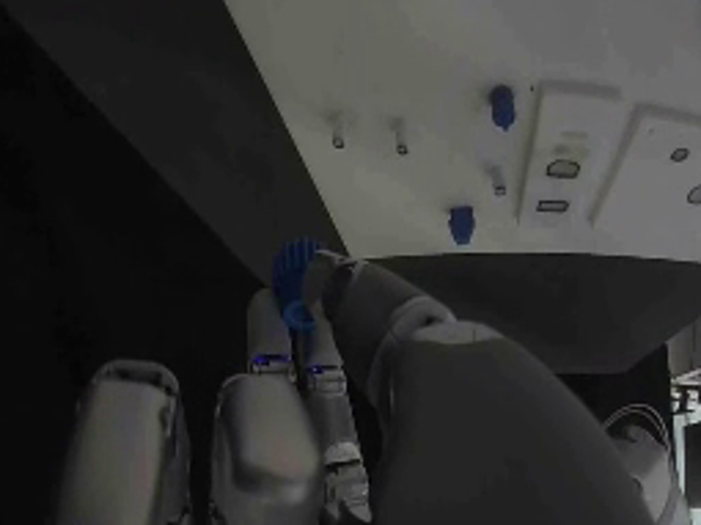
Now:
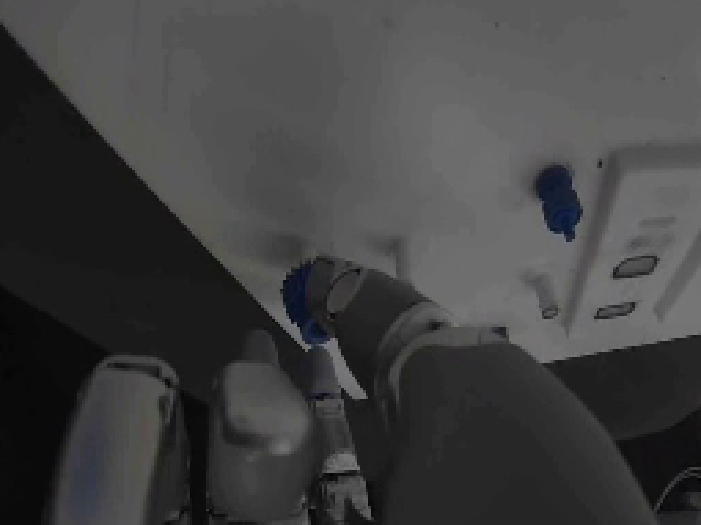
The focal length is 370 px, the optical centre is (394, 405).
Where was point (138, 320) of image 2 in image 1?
[200, 154]
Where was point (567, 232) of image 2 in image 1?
[504, 125]
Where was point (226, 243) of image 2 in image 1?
[287, 101]
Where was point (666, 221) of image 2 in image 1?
[580, 135]
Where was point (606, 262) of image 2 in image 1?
[540, 160]
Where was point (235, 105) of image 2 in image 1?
[316, 16]
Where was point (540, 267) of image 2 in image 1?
[495, 160]
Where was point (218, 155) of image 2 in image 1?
[299, 42]
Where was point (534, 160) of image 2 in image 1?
[489, 80]
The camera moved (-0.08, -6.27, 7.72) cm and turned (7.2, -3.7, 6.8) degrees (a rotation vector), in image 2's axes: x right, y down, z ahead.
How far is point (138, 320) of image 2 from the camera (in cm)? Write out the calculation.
Same point in image 1: (200, 154)
Lens distortion: too large to triangulate
Estimated depth ≈ 17.3 cm
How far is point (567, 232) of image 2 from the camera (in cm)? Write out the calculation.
Same point in image 1: (504, 125)
Lens distortion: too large to triangulate
Estimated depth ≈ 11.6 cm
